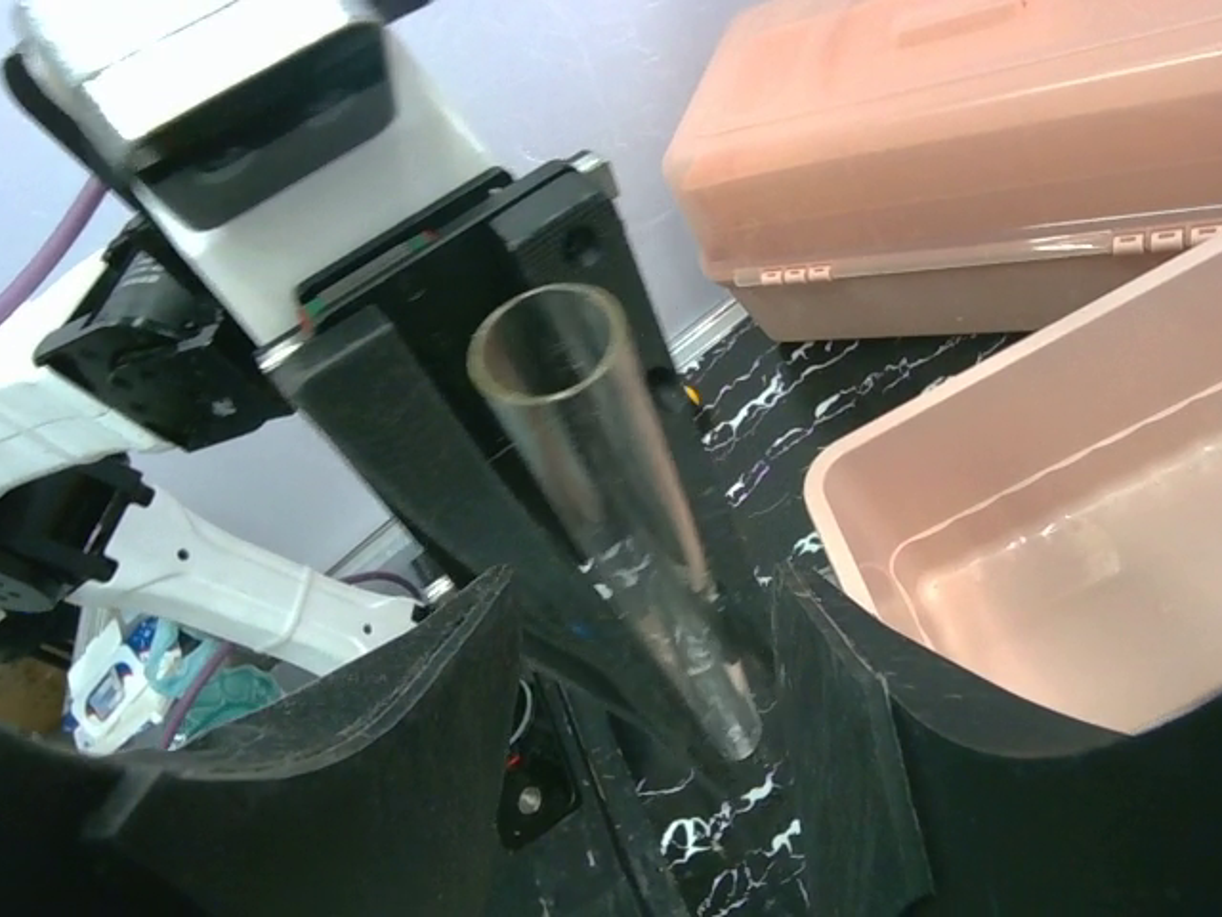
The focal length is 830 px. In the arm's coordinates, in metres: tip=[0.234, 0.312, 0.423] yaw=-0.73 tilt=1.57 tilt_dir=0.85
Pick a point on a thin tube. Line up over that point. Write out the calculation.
Thin tube: pixel (58, 247)
Spot straight below the gripper: (674, 620)
Offset right in the image ≈ -0.232 m
Offset up in the image ≈ 0.193 m
Image right, in the arm's axes = (cos(yaw), sin(yaw)) = (cos(-0.73), sin(-0.73)) = (0.745, -0.667)
Image up, in the arm's axes = (-sin(yaw), cos(yaw)) = (0.667, 0.745)
Move = offset right × image right + offset up × image up = -0.232 × (0.745, -0.667) + 0.193 × (0.667, 0.745) = (-0.044, 0.299) m
New position = tip + move = (0.234, 0.312) + (-0.044, 0.299) = (0.190, 0.611) m
Distance to move = √((-0.044)² + 0.299²) = 0.302 m
Lined up before the move (within 0.02 m)? 0.302 ≥ 0.02, so no
